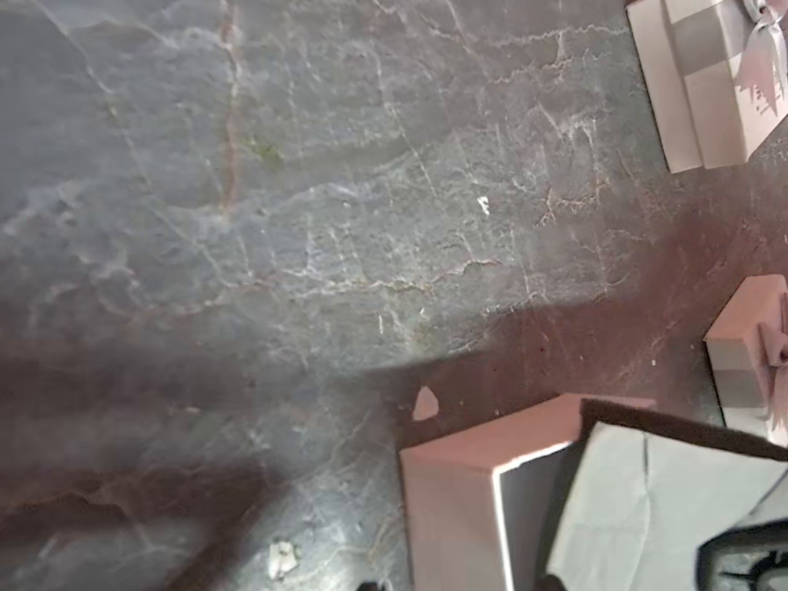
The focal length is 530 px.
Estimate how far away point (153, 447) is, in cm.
9.8
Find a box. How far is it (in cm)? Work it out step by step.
Pixel: (719, 95)
Edges: (646, 83), (783, 46)
Apparent size = sqrt((783 - 646)^2 + (83 - 46)^2) = 142 px
True size ≈ 6.4 cm
Depth = focal length * true size / apparent size = 530 * 6.4 / 142 = 23.9 cm
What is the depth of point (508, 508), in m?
0.113
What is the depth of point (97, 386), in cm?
9.3
